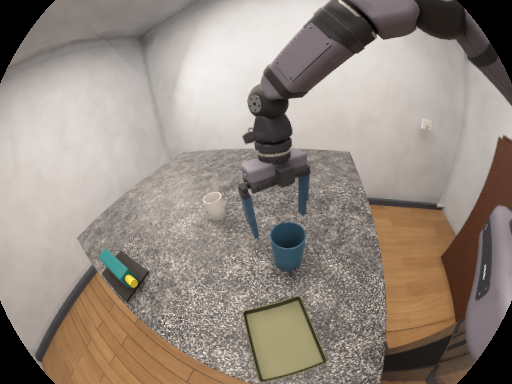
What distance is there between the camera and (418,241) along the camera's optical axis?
1042 millimetres

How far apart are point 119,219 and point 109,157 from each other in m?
1.389

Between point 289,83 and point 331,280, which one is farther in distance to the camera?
point 331,280

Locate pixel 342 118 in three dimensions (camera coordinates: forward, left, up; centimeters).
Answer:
(137.0, -83.9, 71.3)

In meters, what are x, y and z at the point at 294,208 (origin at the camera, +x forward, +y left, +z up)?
(0.630, -0.148, -0.063)

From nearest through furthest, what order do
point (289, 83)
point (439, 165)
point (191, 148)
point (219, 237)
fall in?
1. point (289, 83)
2. point (219, 237)
3. point (439, 165)
4. point (191, 148)

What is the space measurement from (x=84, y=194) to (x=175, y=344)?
199.7 centimetres

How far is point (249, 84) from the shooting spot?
1.475m

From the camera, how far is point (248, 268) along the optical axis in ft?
1.445

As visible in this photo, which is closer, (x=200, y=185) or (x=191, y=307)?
(x=191, y=307)

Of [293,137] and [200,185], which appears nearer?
[200,185]

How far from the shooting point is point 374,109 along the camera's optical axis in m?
1.187

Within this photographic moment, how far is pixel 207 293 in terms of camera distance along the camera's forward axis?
1.252 feet

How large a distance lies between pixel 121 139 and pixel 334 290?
246.6 cm

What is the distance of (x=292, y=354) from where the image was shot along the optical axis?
0.743 feet

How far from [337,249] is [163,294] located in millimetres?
535

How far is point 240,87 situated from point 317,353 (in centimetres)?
196.0

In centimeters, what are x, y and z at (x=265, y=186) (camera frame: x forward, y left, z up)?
(31.1, -1.8, 1.0)

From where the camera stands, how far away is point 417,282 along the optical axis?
29.56 inches

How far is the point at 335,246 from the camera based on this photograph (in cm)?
45.2

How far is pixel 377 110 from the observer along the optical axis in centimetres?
117.8

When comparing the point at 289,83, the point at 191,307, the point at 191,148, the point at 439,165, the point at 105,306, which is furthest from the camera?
the point at 191,148

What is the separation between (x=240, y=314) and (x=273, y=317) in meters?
0.080
